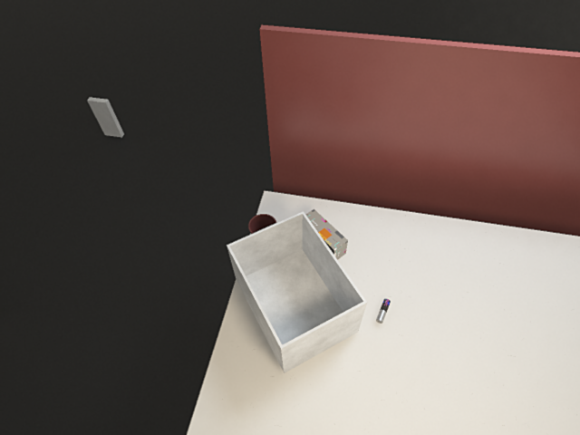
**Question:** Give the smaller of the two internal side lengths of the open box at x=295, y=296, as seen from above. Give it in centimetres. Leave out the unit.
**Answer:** 20.1

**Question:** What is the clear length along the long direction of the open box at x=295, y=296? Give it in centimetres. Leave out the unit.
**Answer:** 27.4

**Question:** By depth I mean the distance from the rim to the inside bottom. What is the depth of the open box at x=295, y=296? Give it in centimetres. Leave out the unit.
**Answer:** 17.2

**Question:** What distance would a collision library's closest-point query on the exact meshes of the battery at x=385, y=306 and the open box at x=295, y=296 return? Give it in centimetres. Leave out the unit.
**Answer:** 5.4

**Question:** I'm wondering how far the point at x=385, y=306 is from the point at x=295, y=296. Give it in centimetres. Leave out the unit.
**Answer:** 23.4

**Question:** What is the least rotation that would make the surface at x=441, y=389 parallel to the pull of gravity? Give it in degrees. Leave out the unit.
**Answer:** 90

